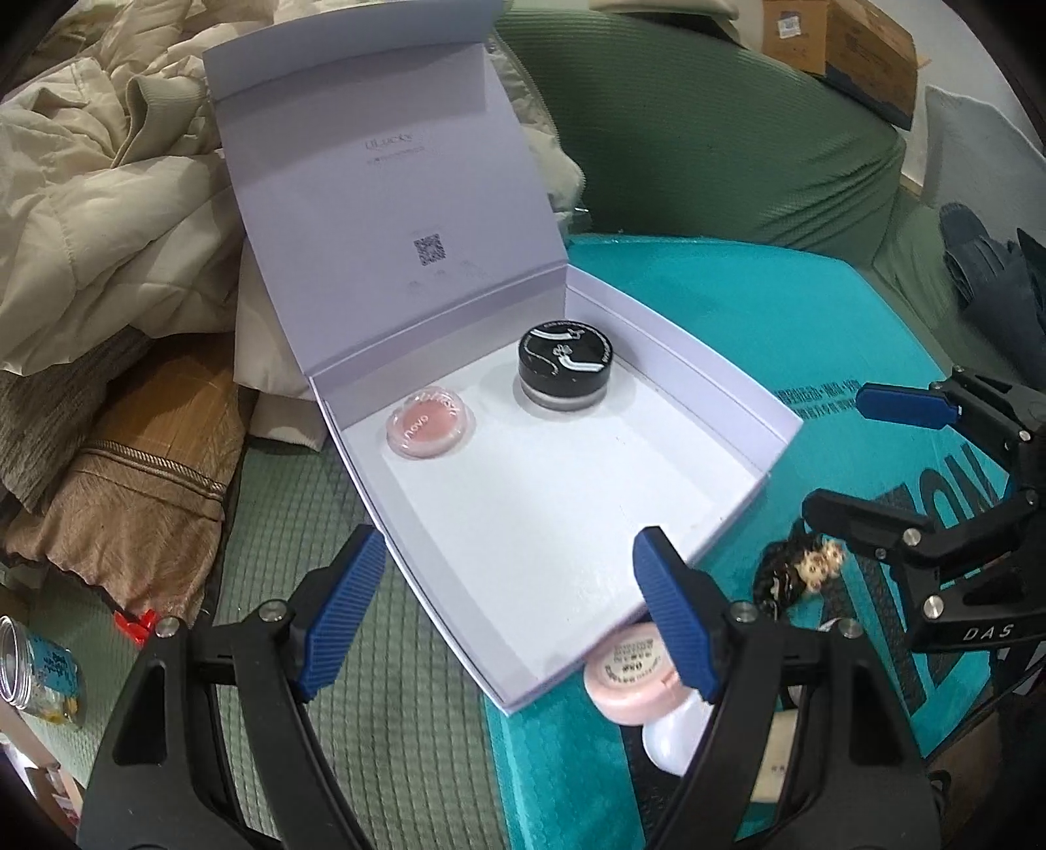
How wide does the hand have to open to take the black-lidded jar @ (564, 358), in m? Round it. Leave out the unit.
0.06

